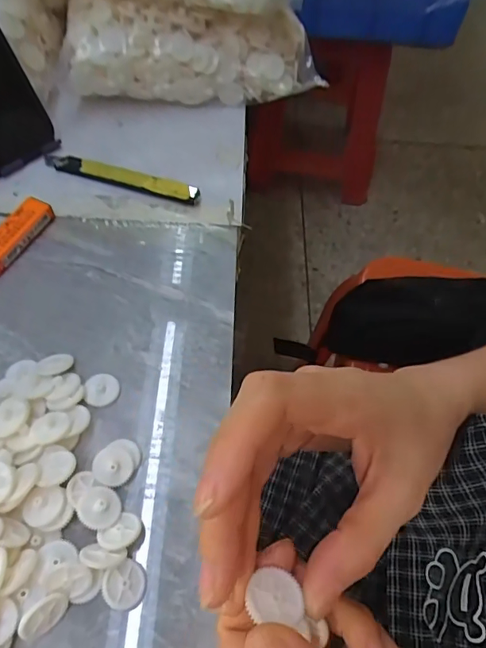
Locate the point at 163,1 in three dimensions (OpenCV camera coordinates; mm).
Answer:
(-68, -279, 415)

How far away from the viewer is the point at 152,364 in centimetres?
30.5

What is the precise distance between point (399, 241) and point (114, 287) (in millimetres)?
1244

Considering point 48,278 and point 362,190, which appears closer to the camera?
point 48,278

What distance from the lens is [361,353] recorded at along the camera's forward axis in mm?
620

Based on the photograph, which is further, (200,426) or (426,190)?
(426,190)

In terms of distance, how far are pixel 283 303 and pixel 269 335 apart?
0.13 meters

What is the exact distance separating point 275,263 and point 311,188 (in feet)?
1.18

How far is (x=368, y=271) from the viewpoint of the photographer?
0.73 meters

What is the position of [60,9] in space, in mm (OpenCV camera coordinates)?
(-172, -297, 455)

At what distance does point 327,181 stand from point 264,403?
149.7cm

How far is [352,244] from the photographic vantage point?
1411mm

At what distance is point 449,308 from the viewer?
0.58 meters

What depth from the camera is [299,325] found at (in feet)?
4.15

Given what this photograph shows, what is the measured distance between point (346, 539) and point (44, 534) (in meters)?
0.16

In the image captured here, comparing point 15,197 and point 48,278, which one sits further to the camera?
point 15,197

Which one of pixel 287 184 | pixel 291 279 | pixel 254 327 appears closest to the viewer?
pixel 254 327

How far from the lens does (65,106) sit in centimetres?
42.2

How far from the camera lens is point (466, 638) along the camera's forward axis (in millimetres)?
217

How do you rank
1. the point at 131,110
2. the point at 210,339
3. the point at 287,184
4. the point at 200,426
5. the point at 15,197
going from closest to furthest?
the point at 200,426 < the point at 210,339 < the point at 15,197 < the point at 131,110 < the point at 287,184

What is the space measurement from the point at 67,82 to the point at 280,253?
3.277 feet

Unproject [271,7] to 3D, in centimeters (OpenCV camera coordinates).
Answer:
(2.4, -26.5, 39.9)

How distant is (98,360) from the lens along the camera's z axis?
304mm
